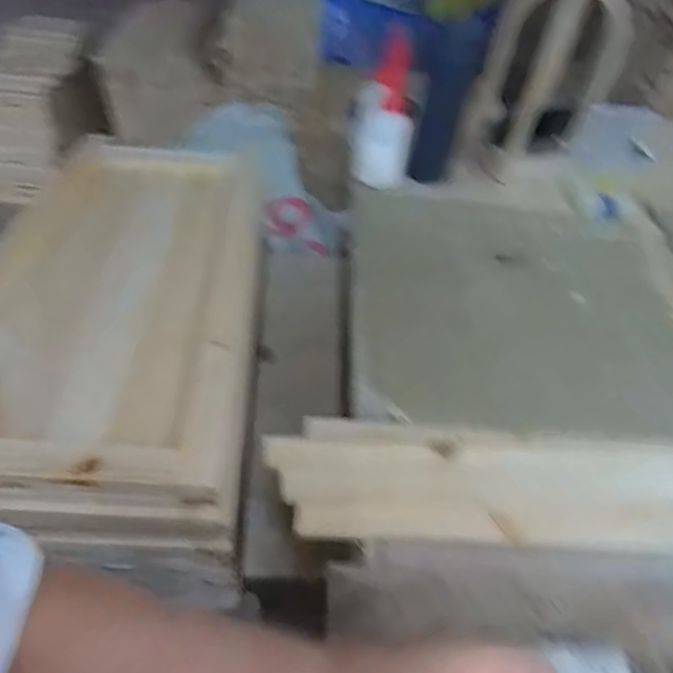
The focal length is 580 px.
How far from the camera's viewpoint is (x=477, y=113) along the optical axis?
2.665ft

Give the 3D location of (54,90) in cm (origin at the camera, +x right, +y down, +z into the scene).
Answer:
(-73.9, -64.5, 151.5)

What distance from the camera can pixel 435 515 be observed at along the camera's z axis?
0.469 m

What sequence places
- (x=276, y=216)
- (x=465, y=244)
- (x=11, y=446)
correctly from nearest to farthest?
(x=11, y=446) → (x=465, y=244) → (x=276, y=216)

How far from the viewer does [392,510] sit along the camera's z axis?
1.538 feet

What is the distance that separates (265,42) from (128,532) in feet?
4.269

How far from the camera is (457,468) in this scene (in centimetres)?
49.4

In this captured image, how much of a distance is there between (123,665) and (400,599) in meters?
0.190

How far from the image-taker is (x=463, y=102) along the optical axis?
2.621ft

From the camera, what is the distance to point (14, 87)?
1.490m

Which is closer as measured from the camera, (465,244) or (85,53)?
(465,244)

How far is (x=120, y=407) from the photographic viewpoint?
16.50 inches

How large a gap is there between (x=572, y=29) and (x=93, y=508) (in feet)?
2.492

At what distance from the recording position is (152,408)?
41.5 cm

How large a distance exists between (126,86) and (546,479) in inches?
59.25

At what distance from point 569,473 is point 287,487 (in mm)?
245

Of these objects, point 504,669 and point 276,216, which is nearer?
point 504,669

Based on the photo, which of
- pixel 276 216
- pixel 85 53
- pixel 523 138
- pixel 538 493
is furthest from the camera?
pixel 85 53

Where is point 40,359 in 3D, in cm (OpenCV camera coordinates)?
(-23.3, 1.8, 45.4)

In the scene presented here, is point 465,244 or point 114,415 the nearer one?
point 114,415

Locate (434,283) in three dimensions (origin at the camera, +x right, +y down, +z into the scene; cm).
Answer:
(11.6, -6.2, 68.4)

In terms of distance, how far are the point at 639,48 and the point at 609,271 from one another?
1.086 metres

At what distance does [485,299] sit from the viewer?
696mm
